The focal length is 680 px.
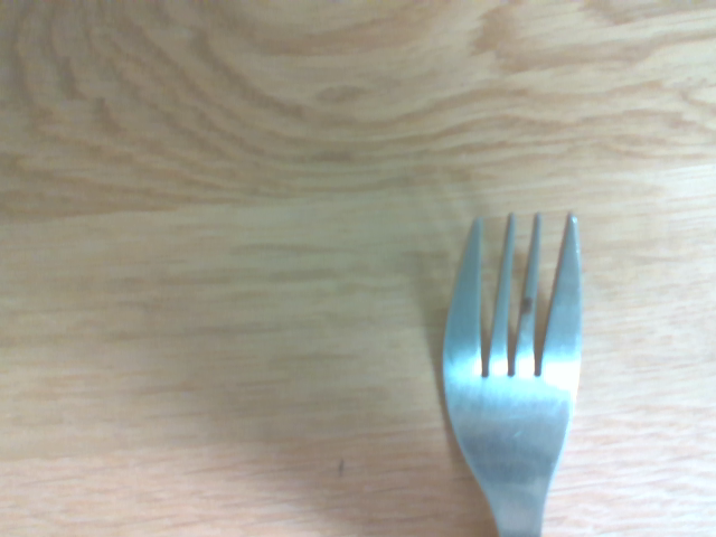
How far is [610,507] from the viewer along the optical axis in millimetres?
146

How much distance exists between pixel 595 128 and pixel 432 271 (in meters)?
0.045

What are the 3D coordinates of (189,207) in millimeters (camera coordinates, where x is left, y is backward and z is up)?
(35, -142, 13)

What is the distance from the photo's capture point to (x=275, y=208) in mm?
142

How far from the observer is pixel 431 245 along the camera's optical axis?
0.468ft

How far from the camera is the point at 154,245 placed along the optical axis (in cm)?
14.3

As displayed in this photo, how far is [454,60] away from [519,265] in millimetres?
45

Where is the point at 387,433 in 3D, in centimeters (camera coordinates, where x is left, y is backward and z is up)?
(-0.6, -14.5, -3.5)

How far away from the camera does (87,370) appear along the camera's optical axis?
14.4 cm

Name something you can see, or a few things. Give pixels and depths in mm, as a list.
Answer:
- fork (512, 369): 142 mm
- table (225, 279): 143 mm

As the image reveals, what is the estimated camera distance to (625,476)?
14.5 centimetres

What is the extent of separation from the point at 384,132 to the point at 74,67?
6.5 cm

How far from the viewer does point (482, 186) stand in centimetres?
14.2

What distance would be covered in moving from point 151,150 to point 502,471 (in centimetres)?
9.8

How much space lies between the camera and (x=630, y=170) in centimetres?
14.2
